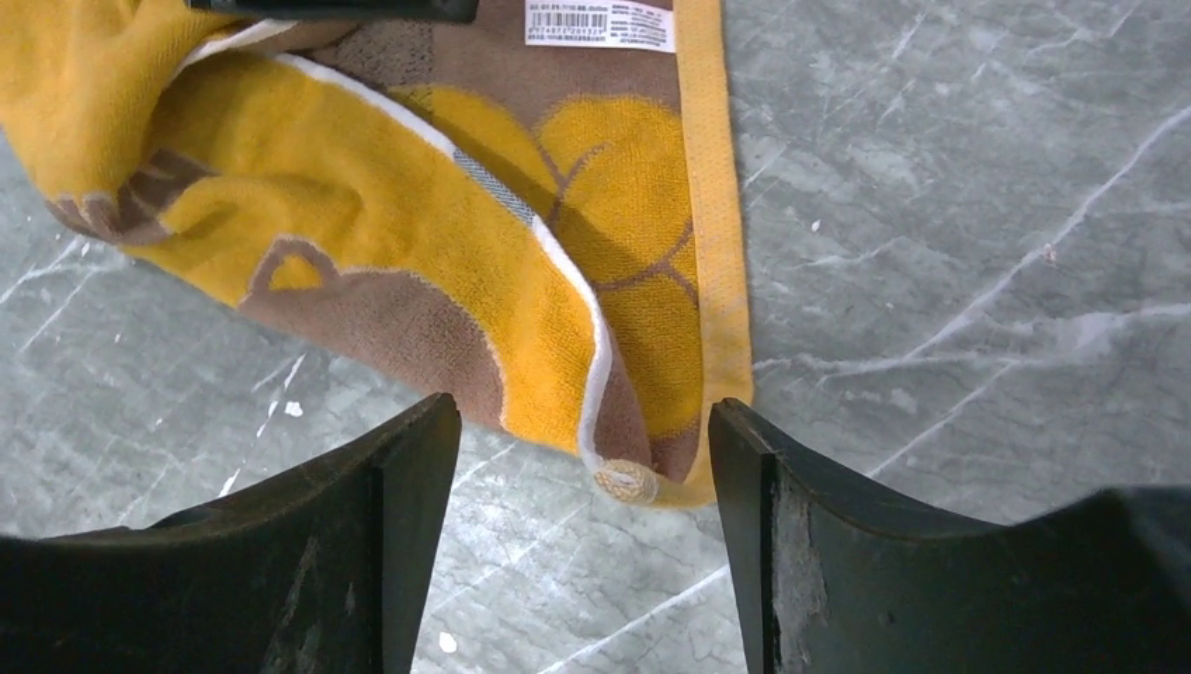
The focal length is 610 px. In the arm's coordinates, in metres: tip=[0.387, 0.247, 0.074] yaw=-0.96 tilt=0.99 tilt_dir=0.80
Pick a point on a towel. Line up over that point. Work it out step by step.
Towel: at (436, 190)
Where the gripper would land: (594, 409)
Error right in the image ≈ -0.077 m
Error up in the image ≈ 0.081 m
Image right, in the arm's axes = (cos(yaw), sin(yaw)) = (cos(-0.96), sin(-0.96)) = (0.574, -0.819)
Image up, in the arm's axes = (-sin(yaw), cos(yaw)) = (0.819, 0.574)
Move = error right × image right + error up × image up = -0.077 × (0.574, -0.819) + 0.081 × (0.819, 0.574) = (0.022, 0.110) m
Target = tip + move = (0.387, 0.247) + (0.022, 0.110) = (0.409, 0.357) m
Distance to move = √(0.022² + 0.110²) = 0.112 m
Already lined up (within 0.02 m)? 0.112 ≥ 0.02, so no
